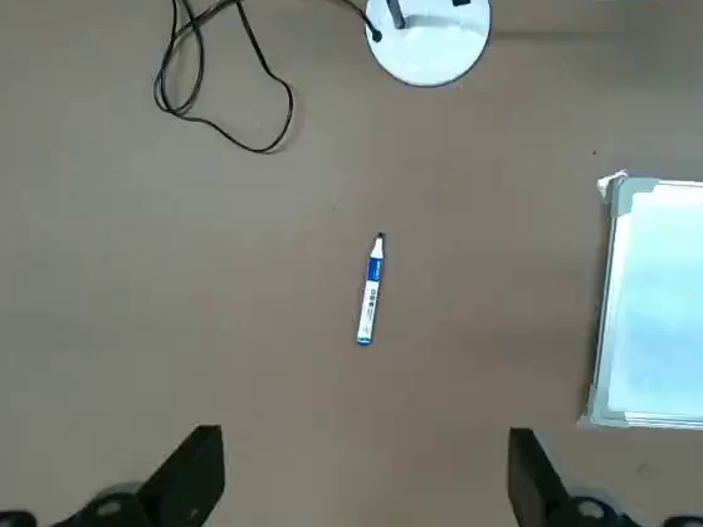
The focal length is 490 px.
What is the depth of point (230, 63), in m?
0.566
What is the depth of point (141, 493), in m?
0.108
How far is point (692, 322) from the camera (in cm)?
57.4
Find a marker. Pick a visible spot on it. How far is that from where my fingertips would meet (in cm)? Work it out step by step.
Where the fingertips would meet: pixel (368, 435), depth ≈ 15.6 cm
Marker: pixel (371, 291), depth ≈ 57.9 cm
Ahead = object depth - fingertip depth = 57.9 - 15.6 = 42.3 cm
Right of the fingertips ≈ -1.9 cm
Down from the fingertips ≈ -3.4 cm
Straight-line distance = sqrt(ahead^2 + right^2 + down^2) = sqrt(42.3^2 + (-1.9)^2 + (-3.4)^2) = 42.5 cm
